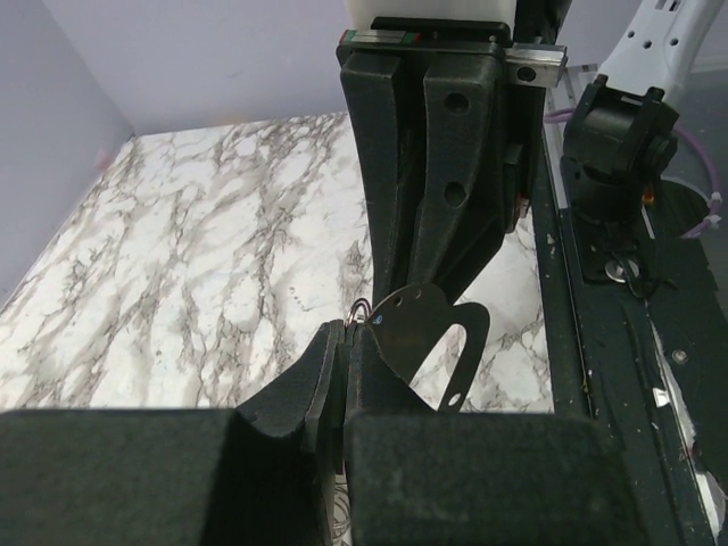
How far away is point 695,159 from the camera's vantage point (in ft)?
1.69

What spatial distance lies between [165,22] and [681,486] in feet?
2.85

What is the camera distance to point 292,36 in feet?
2.26

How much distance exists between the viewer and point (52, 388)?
505 mm

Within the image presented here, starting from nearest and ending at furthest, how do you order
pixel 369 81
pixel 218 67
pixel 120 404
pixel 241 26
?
pixel 369 81 < pixel 120 404 < pixel 241 26 < pixel 218 67

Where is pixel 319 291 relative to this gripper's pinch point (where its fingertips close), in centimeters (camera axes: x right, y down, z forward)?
(-4.9, -0.4, 36.2)

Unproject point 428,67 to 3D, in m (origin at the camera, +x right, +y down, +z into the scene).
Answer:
(0.020, -0.069, 0.146)

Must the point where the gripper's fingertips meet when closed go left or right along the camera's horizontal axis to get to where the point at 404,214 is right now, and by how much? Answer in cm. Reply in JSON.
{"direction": "right", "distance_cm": 2.1}

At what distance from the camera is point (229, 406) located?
44.3 centimetres

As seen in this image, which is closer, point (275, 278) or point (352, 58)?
point (352, 58)

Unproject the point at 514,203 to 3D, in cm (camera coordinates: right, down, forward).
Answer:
(6.4, -3.3, 19.5)

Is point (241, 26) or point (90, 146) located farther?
point (90, 146)

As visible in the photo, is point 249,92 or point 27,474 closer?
point 27,474

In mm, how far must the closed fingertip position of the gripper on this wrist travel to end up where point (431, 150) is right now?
70

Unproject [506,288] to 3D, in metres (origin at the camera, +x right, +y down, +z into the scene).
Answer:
(0.144, 0.010, 0.463)

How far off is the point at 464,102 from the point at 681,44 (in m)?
0.33

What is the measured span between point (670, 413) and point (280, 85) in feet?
2.34

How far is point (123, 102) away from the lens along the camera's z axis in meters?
0.82

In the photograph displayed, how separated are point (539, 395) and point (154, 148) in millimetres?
756

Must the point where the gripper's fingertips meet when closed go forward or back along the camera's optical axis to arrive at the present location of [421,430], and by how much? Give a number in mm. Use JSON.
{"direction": "back", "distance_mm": 115}

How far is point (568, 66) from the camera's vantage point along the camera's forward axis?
681 mm

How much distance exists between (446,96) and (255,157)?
622 mm

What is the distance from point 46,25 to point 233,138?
0.33 meters

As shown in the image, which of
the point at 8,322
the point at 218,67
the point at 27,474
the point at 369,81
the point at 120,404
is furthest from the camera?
the point at 218,67

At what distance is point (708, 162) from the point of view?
505 millimetres

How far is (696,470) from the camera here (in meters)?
0.33

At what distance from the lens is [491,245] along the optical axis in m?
0.21
